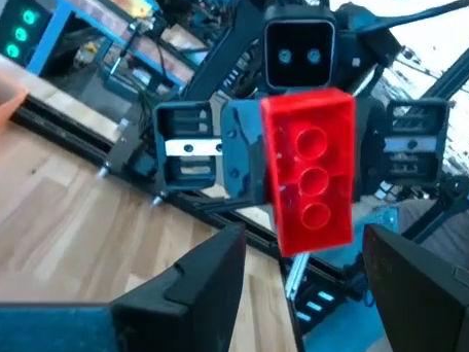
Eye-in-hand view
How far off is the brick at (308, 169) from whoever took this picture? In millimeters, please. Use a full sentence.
The z-distance from the camera to the brick at (308, 169) is 119 mm.
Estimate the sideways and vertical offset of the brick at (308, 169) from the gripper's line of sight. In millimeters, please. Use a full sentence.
Centering the claw on the brick at (308, 169) means moving it 0 mm left and 19 mm up.
